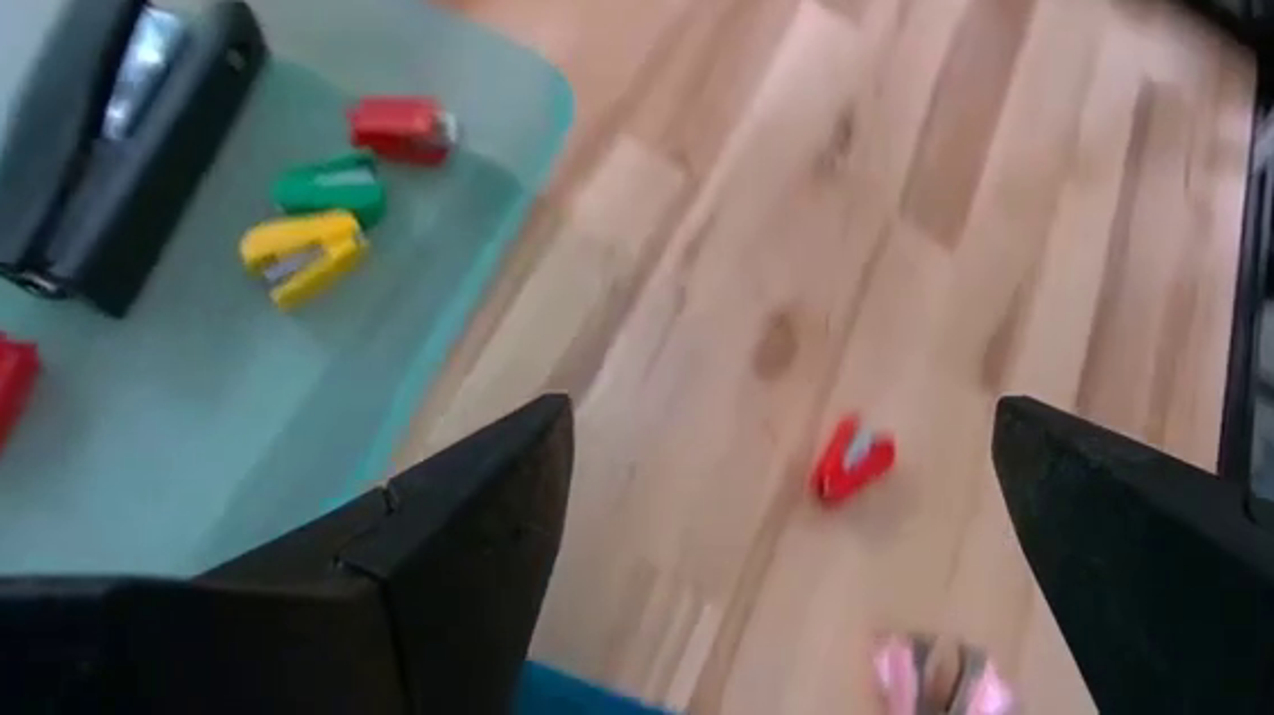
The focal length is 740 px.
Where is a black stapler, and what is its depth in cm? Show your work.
Pixel: (141, 78)
Edge pixels: (29, 290), (174, 14)
Apparent size = √((174 − 29)² + (290 − 14)²) = 312 px
Physical size ≈ 11.2 cm
Distance = focal length × physical size / apparent size = 740 × 11.2 / 312 = 26.6 cm
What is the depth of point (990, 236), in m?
0.40
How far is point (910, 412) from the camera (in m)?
0.35
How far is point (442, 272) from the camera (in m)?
0.30
